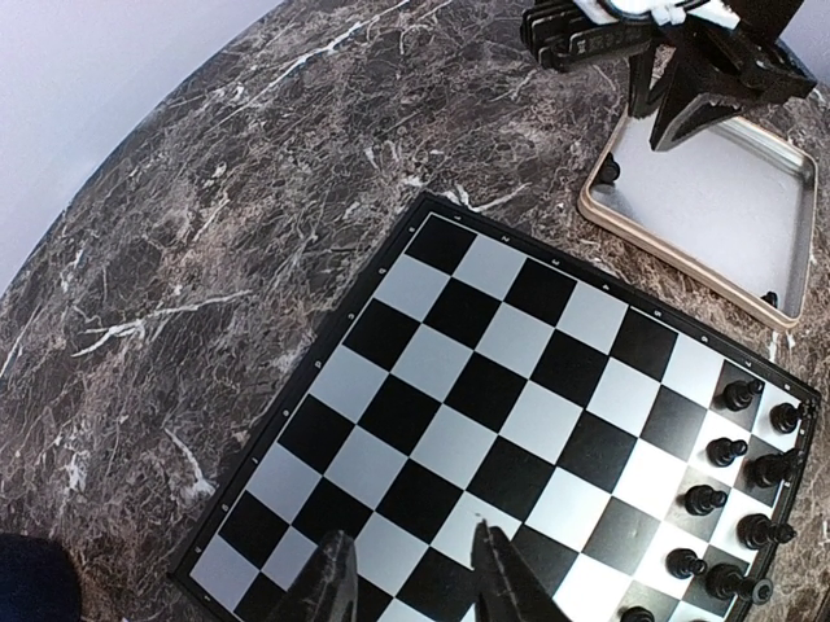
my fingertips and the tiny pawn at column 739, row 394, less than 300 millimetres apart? Yes
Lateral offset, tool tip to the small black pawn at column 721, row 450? 156 millimetres right
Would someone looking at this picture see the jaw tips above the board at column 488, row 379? No
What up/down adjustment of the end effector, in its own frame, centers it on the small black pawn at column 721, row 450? 48 millimetres down
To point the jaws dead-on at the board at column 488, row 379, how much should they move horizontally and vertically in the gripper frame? 39 millimetres right, then 32 millimetres down
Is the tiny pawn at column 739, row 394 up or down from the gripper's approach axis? Down
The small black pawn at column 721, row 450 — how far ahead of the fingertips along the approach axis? 72 millimetres
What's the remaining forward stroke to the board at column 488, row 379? 124 millimetres
